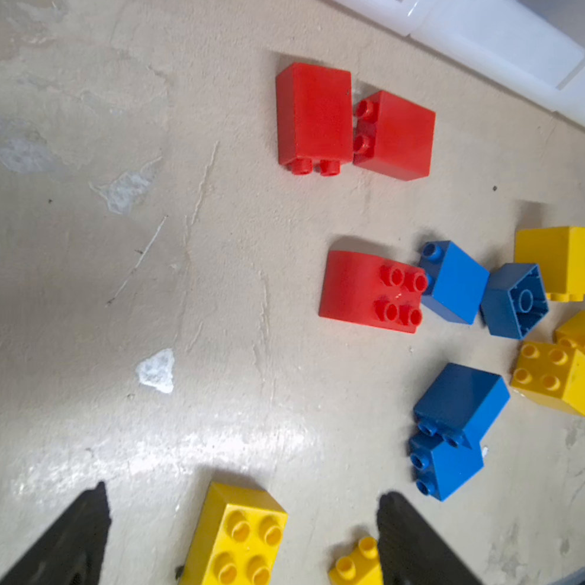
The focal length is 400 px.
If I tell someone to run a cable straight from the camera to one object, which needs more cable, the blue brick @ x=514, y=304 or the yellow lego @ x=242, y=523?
the blue brick
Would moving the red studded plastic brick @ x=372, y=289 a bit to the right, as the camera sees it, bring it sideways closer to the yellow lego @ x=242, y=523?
no
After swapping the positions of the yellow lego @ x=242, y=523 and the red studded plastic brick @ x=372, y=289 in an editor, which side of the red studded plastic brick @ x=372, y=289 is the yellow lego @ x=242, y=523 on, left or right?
right
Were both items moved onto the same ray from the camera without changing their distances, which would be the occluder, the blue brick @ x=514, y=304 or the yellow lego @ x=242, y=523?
the yellow lego
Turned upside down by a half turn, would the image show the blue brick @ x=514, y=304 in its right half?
no
